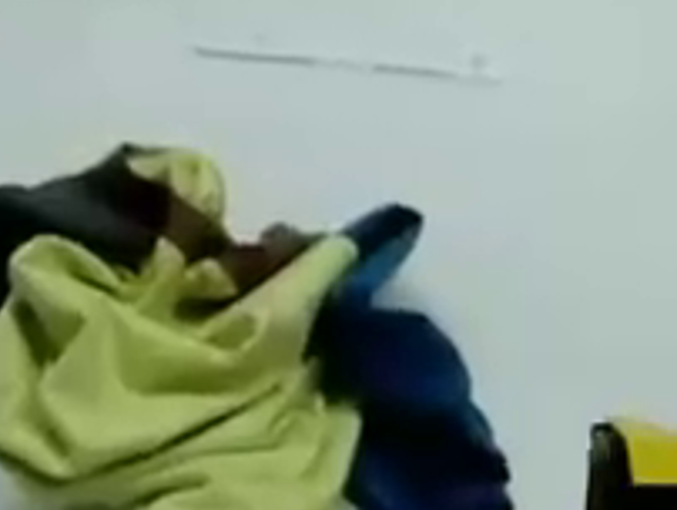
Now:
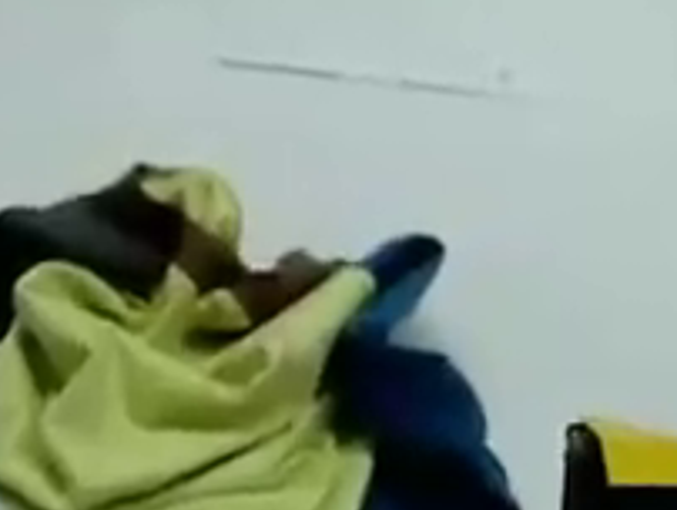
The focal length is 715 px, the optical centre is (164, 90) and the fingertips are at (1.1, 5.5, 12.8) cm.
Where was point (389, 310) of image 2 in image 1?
[371, 275]
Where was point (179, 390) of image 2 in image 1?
[174, 356]
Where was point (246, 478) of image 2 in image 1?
[239, 438]
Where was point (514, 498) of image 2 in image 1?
[498, 450]
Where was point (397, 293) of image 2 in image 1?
[378, 259]
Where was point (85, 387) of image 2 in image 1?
[80, 356]
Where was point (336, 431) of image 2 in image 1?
[325, 392]
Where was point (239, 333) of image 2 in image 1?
[227, 302]
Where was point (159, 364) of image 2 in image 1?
[151, 332]
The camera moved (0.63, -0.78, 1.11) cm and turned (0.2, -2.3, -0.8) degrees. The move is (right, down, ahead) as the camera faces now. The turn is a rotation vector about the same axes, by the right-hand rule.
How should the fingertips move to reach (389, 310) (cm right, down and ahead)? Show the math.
Same point in image 1: (371, 275)
Lens distortion: too large to triangulate
Depth: about 26.5 cm
Right of the camera: about 8.9 cm
Down from the camera: about 8.8 cm
From the fingertips = (right, down, depth) - fingertips = (8.9, 8.8, 26.5) - (1.1, 5.5, 12.8) = (7.8, 3.3, 13.7) cm
Between the fingers? no
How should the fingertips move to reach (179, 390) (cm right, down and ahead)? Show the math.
Same point in image 1: (174, 356)
Lens distortion: too large to triangulate
Depth: about 23.3 cm
Right of the camera: about 0.5 cm
Down from the camera: about 10.4 cm
From the fingertips = (right, down, depth) - fingertips = (0.5, 10.4, 23.3) - (1.1, 5.5, 12.8) = (-0.6, 4.9, 10.5) cm
Between the fingers? no
